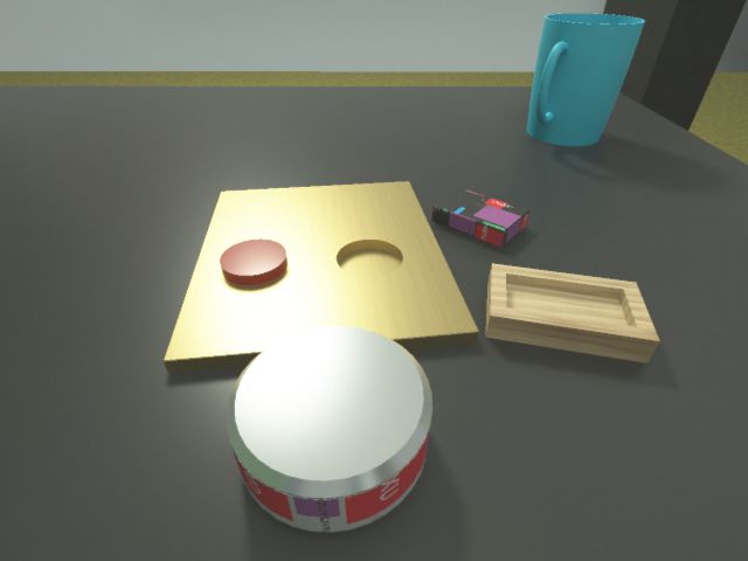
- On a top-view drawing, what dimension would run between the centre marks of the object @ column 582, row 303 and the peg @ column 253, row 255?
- About 20.0 cm.
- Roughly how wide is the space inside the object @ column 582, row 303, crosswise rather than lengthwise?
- About 3.4 cm.
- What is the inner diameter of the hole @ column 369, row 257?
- About 4.7 cm.
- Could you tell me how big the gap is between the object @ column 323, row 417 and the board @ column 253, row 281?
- About 0.8 cm.
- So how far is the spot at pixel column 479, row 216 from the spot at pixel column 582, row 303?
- About 10.7 cm.
